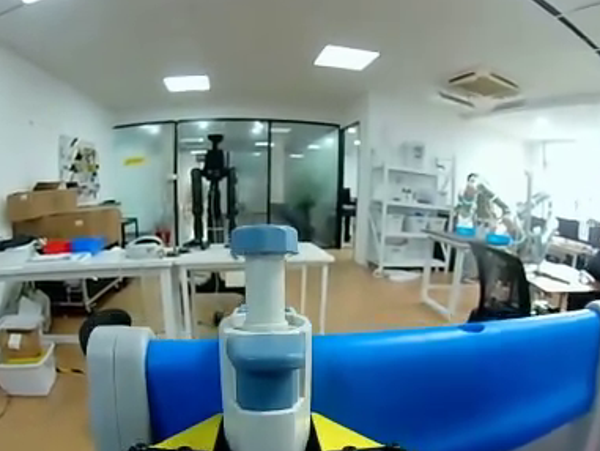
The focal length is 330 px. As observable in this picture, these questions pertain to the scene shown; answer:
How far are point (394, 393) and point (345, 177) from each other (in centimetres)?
576.3

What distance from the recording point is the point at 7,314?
1.90 meters

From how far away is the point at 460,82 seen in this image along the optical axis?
138.63 inches

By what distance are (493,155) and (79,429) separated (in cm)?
584.6

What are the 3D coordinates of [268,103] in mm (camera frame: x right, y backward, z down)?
(-488, -5467, -2115)

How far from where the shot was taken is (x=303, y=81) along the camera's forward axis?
173.33 inches

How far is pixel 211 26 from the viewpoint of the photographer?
268.1 centimetres

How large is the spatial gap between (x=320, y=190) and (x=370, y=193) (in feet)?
4.24

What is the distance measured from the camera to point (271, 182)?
5.67 m

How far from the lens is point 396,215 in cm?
446.2

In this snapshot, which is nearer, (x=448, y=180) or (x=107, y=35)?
(x=107, y=35)

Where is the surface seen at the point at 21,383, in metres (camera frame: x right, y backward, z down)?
(-1.565, -1.228, 0.808)

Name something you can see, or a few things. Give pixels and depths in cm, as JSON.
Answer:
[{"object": "pipette", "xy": [268, 418], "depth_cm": 7.3}, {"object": "blue stand", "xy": [454, 387], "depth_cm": 11.4}]

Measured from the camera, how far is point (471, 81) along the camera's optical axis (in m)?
3.38

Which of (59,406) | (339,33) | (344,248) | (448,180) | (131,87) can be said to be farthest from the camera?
(344,248)

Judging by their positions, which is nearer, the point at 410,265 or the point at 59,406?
the point at 59,406

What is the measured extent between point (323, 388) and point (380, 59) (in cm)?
392.6

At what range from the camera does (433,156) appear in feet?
14.97
